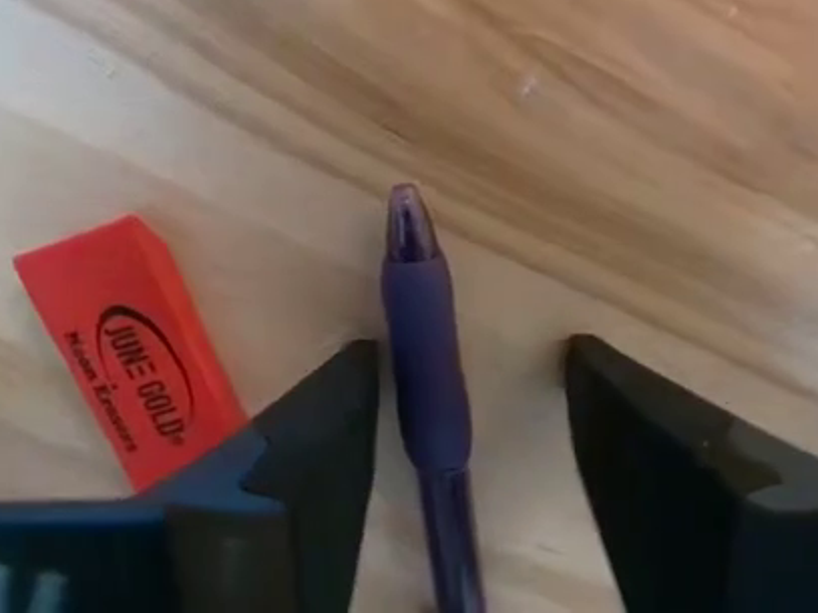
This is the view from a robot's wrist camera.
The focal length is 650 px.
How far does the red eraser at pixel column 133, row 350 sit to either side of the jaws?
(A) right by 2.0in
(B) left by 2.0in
(B)

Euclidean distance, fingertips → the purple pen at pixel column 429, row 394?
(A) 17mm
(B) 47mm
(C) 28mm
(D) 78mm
(A)

